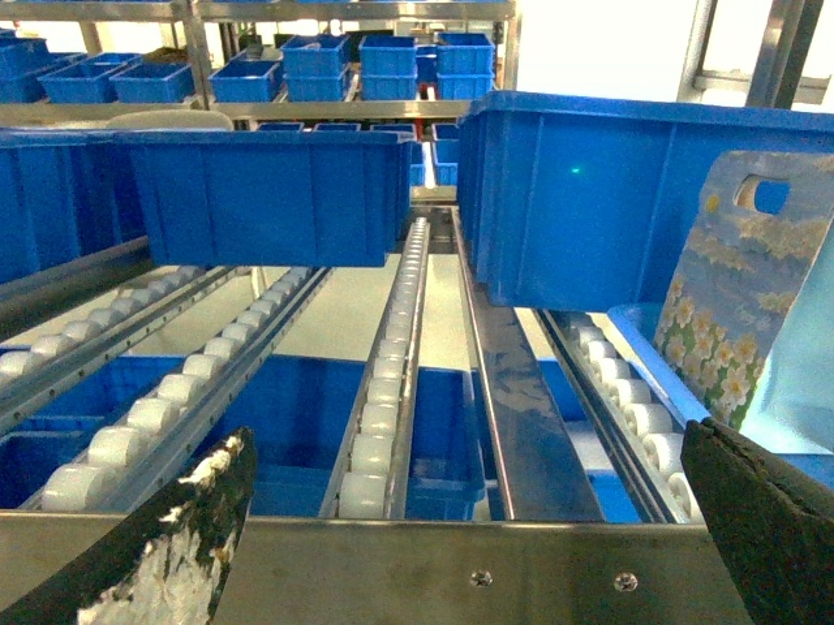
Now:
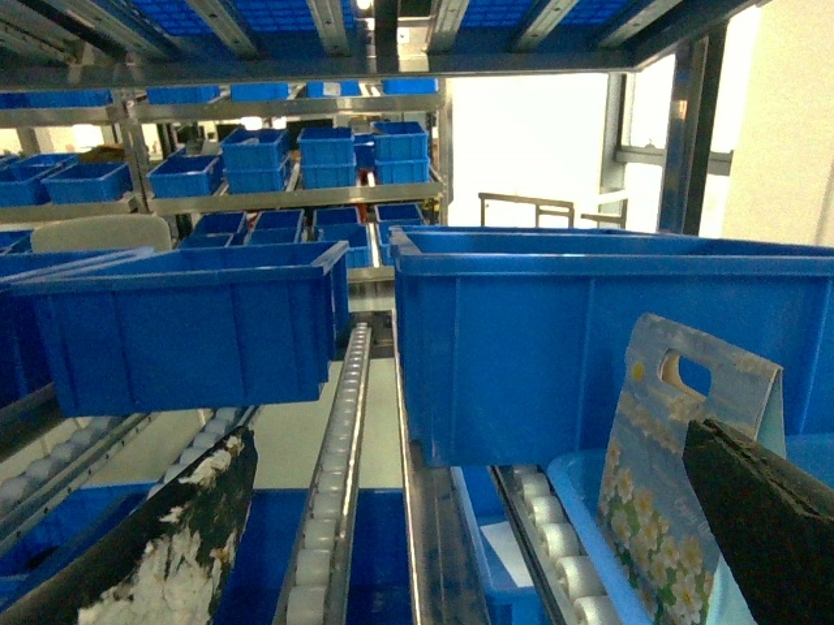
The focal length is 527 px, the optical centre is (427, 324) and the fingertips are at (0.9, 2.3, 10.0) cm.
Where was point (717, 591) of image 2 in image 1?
[767, 372]
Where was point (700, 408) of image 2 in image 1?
[773, 220]
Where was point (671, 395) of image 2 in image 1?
[745, 216]
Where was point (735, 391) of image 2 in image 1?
[813, 191]
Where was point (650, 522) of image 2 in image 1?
[707, 336]
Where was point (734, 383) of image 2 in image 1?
[813, 184]
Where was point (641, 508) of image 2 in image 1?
[699, 327]
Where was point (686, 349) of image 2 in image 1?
[766, 171]
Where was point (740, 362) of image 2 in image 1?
[824, 164]
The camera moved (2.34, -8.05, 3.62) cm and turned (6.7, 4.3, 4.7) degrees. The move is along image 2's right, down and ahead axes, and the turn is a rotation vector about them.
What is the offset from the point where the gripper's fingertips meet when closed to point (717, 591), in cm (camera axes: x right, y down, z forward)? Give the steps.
Same point in image 1: (767, 372)
Lens distortion: small
Corrected for the turn = (767, 372) rotated by (-6.7, -4.3, -4.7) degrees = (723, 406)
Disparity in y = 406 - 591 = -185 px
Pixels from centre = 406 - 324 = 82 px
Depth = (focal length * move down - pixels from centre * move ahead) / disparity = (527 * (-8.05) - 82 * 3.62) / (-185) = (-4242.35 - 296.84) / (-185) = -4539.19 / (-185) = 24.5 cm
Right of the camera ≈ 13.7 cm
Down from the camera ≈ 12.7 cm
Offset = (right, down, depth) - fingertips = (13.7, 12.7, 24.5) - (0.9, 2.3, 10.0) = (12.8, 10.4, 14.5) cm
Would closing now pinch that exact spot? no
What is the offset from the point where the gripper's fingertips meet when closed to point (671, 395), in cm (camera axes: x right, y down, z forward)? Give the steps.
Same point in image 1: (745, 216)
Lens distortion: small
Corrected for the turn = (745, 216) rotated by (-6.7, -4.3, -4.7) degrees = (681, 259)
Disparity in y = 259 - 395 = -136 px
Pixels from centre = 259 - 324 = -65 px
Depth = (focal length * move down - pixels from centre * move ahead) / disparity = (527 * (-8.05) - (-65) * 3.62) / (-136) = (-4242.35 - (-235.3)) / (-136) = -4007.05 / (-136) = 29.5 cm
Right of the camera ≈ 13.8 cm
Down from the camera ≈ 4.0 cm
Offset = (right, down, depth) - fingertips = (13.8, 4.0, 29.5) - (0.9, 2.3, 10.0) = (12.9, 1.7, 19.5) cm
Would closing now pinch that exact spot? no
